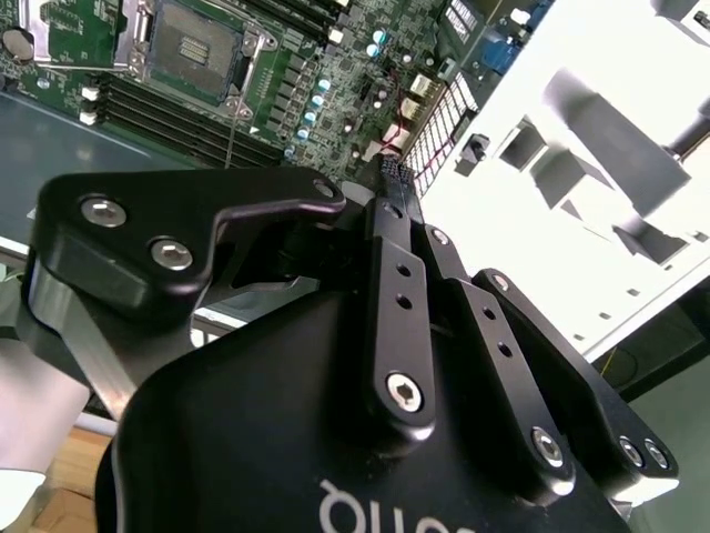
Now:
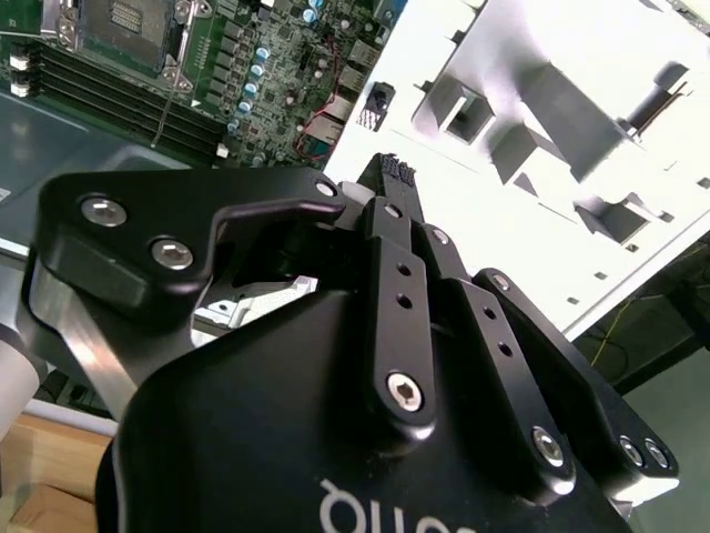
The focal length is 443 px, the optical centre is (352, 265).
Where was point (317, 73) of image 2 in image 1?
[377, 104]
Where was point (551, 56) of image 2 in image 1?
[600, 87]
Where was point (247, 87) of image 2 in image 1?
[307, 115]
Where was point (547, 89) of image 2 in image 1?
[595, 119]
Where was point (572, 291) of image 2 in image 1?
[605, 307]
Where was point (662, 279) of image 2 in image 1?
hidden
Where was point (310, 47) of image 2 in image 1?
[370, 78]
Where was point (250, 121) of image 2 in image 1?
[305, 147]
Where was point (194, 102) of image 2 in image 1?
[253, 129]
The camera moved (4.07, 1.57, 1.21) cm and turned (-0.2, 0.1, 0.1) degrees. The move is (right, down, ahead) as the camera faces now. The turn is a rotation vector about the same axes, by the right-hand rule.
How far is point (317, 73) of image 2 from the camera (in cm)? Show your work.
Match in image 1: (377, 104)
Lens distortion: small
Corrected for the turn = (377, 104) rotated by (0.2, -0.1, -0.1) degrees = (376, 102)
Parallax in x = 376 - 317 = 59 px
Pixels from centre = 376 - 352 = 24 px
Depth = (focal length · move right - pixels from centre · move ahead) / parallax = (443 · 4.07 - 24 · 1.21) / 59 = (1803.01 - 29.04) / 59 = 1773.97 / 59 = 30.1 cm
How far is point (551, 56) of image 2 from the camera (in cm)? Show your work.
Match in image 1: (600, 87)
Lens distortion: small
Corrected for the turn = (600, 87) rotated by (0.2, -0.1, -0.1) degrees = (599, 85)
Parallax in x = 599 - 551 = 48 px
Pixels from centre = 599 - 352 = 247 px
Depth = (focal length · move right - pixels from centre · move ahead) / parallax = (443 · 4.07 - 247 · 1.21) / 48 = (1803.01 - 298.87) / 48 = 1504.14 / 48 = 31.3 cm
